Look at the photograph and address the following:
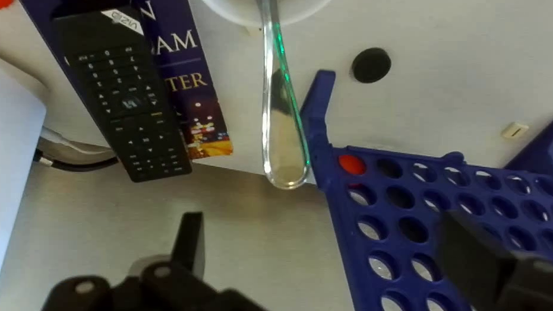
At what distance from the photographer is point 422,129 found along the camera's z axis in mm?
449

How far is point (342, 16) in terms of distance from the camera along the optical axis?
0.343m

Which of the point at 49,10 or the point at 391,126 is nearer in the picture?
the point at 49,10

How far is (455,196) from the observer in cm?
38.4

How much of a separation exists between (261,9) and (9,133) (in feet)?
0.625

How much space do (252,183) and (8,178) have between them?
11.37 inches

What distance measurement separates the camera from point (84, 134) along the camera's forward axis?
38.3cm

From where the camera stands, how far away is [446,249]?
157 millimetres

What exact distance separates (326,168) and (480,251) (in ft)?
0.734

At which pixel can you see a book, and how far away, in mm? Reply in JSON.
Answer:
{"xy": [191, 68], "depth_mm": 320}

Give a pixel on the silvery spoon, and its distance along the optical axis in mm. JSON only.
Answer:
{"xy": [281, 104], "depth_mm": 211}

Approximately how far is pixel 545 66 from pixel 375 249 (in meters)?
0.239

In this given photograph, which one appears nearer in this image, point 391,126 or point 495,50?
point 495,50

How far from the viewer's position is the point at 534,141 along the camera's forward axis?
481 mm

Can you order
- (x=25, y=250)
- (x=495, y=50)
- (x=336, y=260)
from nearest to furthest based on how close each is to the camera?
(x=25, y=250) < (x=495, y=50) < (x=336, y=260)

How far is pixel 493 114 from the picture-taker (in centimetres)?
44.6

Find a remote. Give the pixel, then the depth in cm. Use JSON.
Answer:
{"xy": [126, 92], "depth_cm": 29.6}

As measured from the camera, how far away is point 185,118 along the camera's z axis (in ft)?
1.169

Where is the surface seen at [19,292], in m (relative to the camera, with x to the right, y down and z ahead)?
(-0.204, 0.110, 0.328)

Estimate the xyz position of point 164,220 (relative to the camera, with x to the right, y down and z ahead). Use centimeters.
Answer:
(-11.4, 6.6, 43.3)
